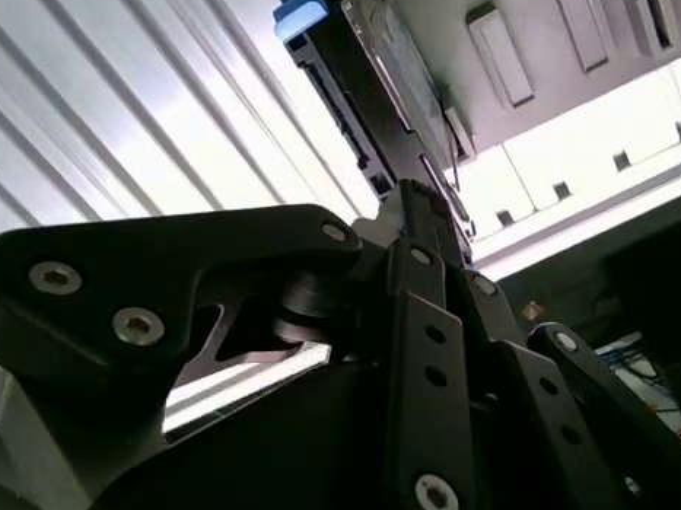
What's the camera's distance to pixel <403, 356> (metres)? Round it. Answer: about 0.08 metres
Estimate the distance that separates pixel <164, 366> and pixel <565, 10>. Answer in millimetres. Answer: about 295 millimetres
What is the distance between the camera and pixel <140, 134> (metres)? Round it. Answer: about 0.37 metres
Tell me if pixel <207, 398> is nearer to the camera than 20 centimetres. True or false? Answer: false
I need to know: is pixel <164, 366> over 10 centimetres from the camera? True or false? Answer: false
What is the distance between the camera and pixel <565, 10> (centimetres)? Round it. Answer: about 29 centimetres
